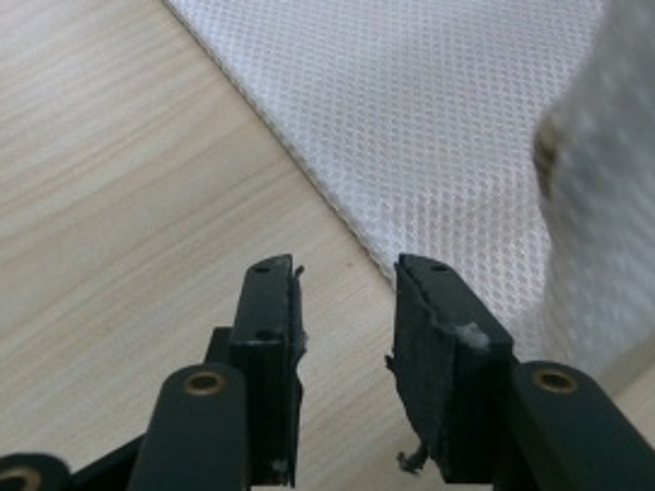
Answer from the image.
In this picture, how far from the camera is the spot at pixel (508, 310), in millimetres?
around 159 millimetres

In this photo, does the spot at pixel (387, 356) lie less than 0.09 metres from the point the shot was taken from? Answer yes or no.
no

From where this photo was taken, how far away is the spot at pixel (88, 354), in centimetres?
around 15 centimetres

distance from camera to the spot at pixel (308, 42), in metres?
around 0.21 metres

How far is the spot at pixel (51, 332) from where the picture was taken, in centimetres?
around 16 centimetres

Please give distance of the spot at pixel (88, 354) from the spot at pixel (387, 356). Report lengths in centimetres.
around 9 centimetres

